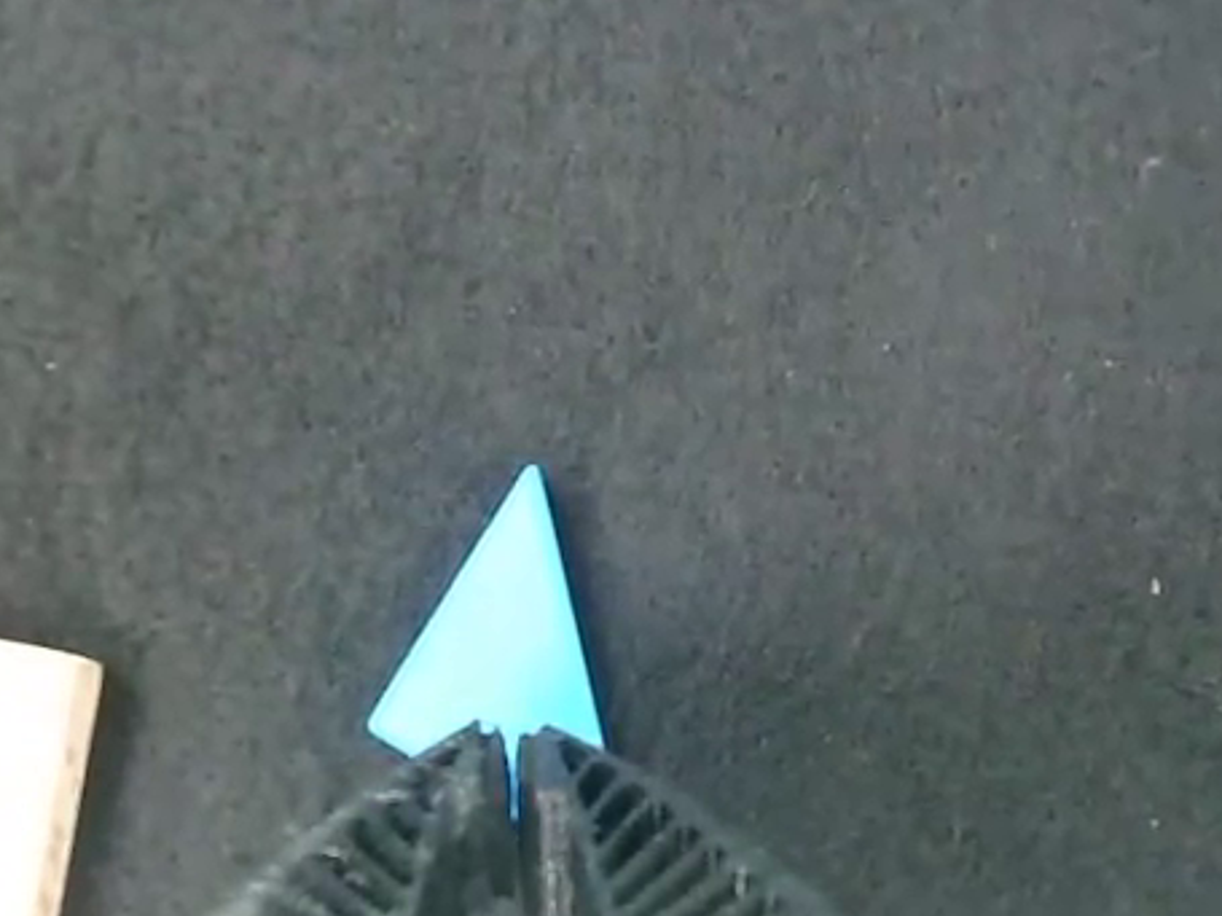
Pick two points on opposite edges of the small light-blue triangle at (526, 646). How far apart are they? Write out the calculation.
Real size ≈ 2.0 cm
Endpoints: (444, 595), (592, 688)
Size in the image = sqrt((592 - 444)^2 + (688 - 595)^2) = 175 px
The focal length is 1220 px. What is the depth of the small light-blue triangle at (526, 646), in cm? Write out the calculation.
Distance = focal length * real size / size in the image = 1220 * 2.0 / 175 = 13.9 cm
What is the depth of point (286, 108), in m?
0.142
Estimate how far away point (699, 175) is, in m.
0.146
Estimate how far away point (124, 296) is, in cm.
14.1
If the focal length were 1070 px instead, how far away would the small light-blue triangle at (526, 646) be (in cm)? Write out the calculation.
Distance = focal length * real size / size in the image = 1070 * 2.0 / 175 = 12.2 cm
